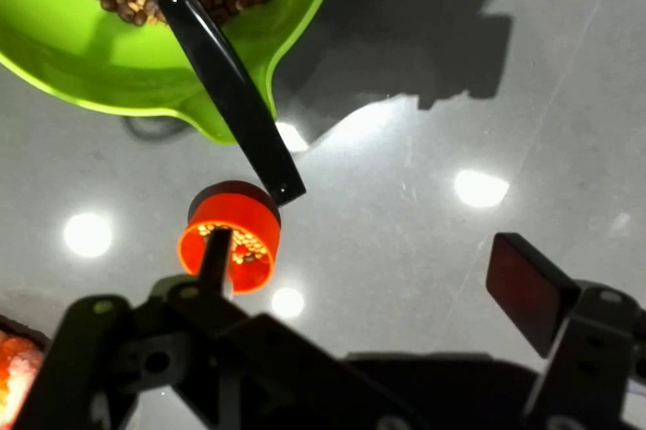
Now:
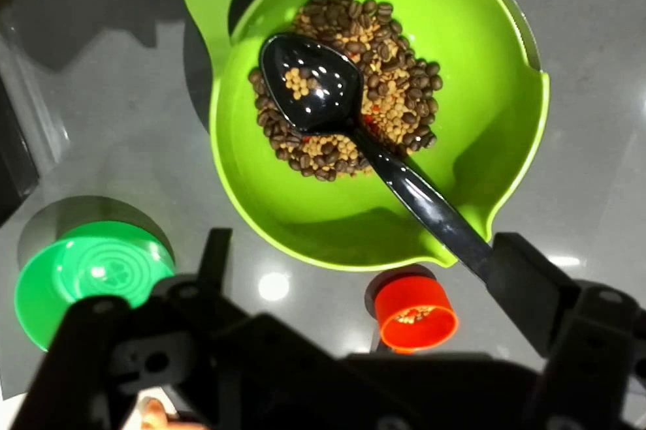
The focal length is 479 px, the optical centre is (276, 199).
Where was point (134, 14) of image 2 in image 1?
out of view
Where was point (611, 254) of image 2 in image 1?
hidden
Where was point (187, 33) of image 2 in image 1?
out of view
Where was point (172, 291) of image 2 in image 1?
on the gripper
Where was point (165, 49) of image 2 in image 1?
out of view
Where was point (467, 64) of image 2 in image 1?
out of view
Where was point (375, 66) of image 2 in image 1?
out of view
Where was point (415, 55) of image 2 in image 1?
out of view
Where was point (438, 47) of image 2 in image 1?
out of view
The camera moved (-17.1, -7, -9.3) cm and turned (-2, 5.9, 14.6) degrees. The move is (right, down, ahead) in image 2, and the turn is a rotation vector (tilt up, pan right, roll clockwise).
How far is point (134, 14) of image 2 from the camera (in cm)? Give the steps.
Same point in image 1: out of view, so can't triangulate
Depth: about 31.0 cm
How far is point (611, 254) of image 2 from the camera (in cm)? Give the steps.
Same point in image 1: hidden, so can't triangulate
Depth: about 42.9 cm
